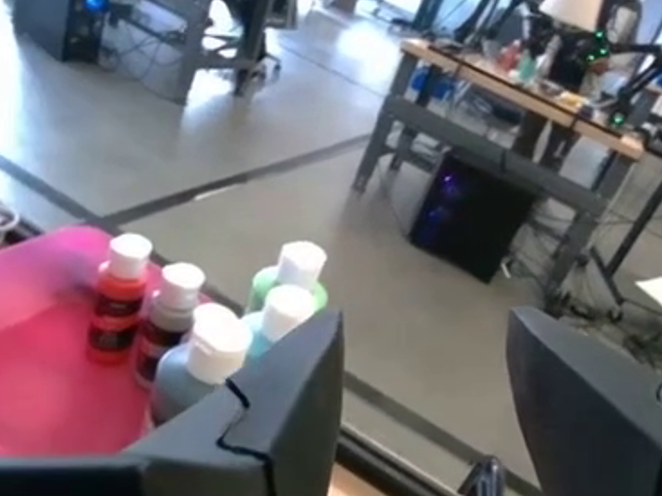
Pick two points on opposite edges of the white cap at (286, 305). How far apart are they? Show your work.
True span ≈ 3.2 cm
Edges: (262, 324), (308, 290)
Apparent span = √((308 - 262)² + (324 - 290)²) = 57 px
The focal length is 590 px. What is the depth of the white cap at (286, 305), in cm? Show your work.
Depth = focal length × true span / apparent span = 590 × 3.2 / 57 = 33.1 cm
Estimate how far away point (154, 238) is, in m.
2.124
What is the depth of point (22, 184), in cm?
210.6
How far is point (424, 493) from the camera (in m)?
0.435
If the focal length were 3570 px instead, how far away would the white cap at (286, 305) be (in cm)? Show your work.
Depth = focal length × true span / apparent span = 3570 × 3.2 / 57 = 200.4 cm
